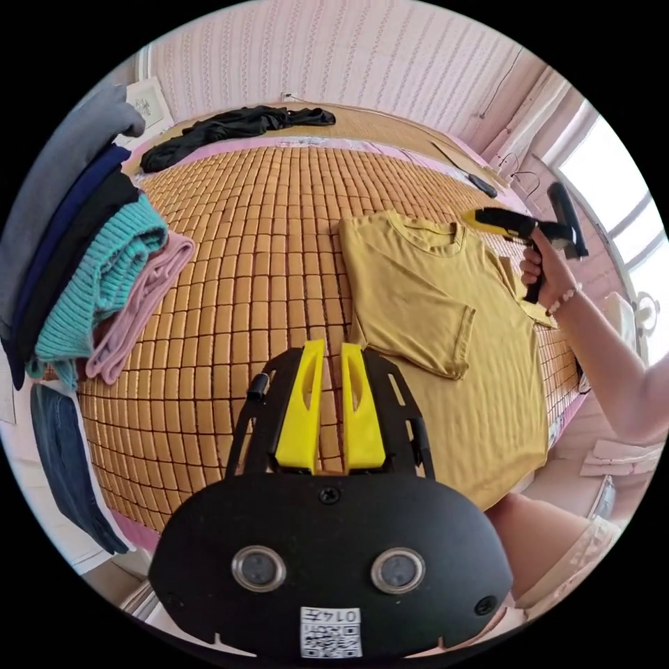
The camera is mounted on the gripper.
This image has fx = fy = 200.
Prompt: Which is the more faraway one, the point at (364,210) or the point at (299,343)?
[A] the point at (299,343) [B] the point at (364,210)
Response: B

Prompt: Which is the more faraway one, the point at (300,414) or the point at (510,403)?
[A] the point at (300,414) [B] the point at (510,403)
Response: B

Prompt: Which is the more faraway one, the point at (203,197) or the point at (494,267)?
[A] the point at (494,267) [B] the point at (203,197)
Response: A

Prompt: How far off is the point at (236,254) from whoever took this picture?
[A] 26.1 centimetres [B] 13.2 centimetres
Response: A

